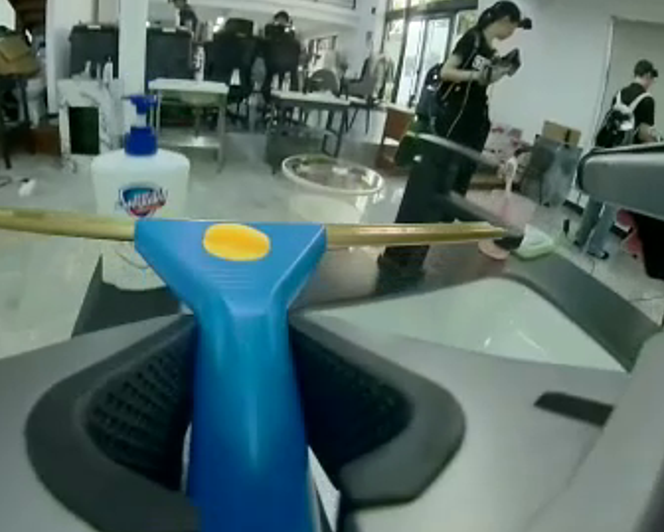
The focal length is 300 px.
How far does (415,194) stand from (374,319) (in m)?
0.166

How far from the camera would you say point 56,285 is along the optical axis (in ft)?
3.765

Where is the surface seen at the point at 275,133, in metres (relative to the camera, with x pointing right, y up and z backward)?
(-0.586, 1.466, -3.098)

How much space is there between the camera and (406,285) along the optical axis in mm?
446

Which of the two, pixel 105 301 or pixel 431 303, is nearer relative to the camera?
pixel 105 301

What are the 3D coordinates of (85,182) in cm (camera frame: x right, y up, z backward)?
(-202.6, 58.1, -188.5)

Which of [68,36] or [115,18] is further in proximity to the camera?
[115,18]

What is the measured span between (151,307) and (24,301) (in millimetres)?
1438

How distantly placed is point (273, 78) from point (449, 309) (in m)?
3.199

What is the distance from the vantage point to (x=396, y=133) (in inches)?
134.27

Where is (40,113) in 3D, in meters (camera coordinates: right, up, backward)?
(-3.089, 1.455, -1.925)

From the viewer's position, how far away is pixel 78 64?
1.837 metres

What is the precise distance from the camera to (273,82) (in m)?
2.802

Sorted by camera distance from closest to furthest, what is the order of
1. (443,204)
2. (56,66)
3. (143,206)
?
(143,206), (443,204), (56,66)

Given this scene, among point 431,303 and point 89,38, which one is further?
point 89,38

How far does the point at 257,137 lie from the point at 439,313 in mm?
3188

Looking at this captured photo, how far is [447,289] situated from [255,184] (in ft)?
7.984

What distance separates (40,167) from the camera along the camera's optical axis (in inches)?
72.76

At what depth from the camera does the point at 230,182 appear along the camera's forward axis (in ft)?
8.250

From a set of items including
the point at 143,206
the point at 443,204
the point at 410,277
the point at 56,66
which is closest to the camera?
the point at 143,206

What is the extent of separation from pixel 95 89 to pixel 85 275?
1647mm

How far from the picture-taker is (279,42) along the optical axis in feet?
8.402

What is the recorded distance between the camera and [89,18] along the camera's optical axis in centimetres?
206.3
